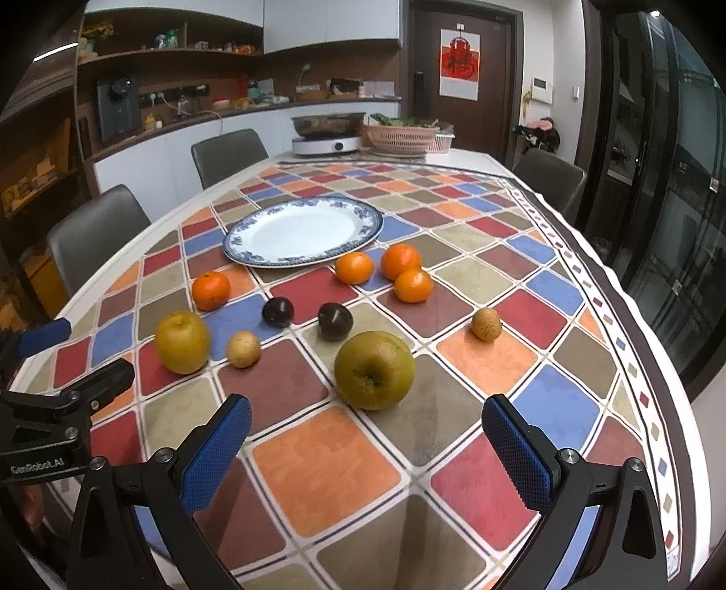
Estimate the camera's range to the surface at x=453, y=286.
0.273 m

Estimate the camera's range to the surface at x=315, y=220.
0.386 m

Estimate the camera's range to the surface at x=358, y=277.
0.260 m

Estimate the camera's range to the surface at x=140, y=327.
0.226 m

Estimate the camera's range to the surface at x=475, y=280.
0.282 m

